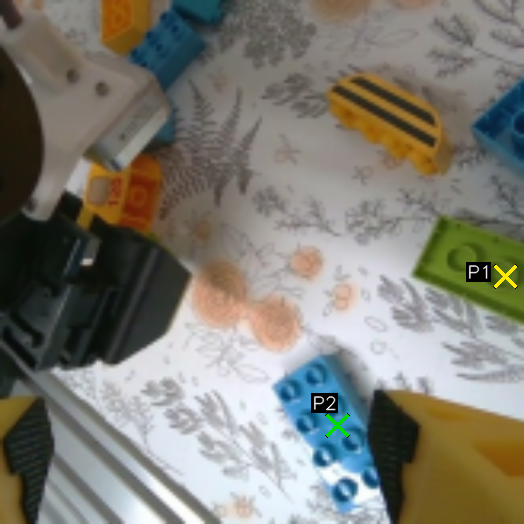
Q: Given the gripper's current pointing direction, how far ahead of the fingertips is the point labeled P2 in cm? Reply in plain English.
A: The forward offset of the point labeled P2 from the gripper's fingertips along the tool axis is 9.4 cm.
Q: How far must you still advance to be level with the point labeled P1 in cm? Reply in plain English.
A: To be level with the point labeled P1, the gripper must still advance 10.6 cm.
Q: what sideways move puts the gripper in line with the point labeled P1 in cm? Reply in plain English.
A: The left/right displacement of the point labeled P1 relative to the tool tip is 12.8 cm to the right.
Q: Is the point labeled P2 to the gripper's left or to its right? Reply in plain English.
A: With respect to the fingers, the point labeled P2 is located on the right.
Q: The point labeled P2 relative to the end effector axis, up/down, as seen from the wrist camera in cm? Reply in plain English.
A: Aligning the fingers with the point labeled P2, as seen in the wrist camera, takes a vertical move of 10.3 cm down.
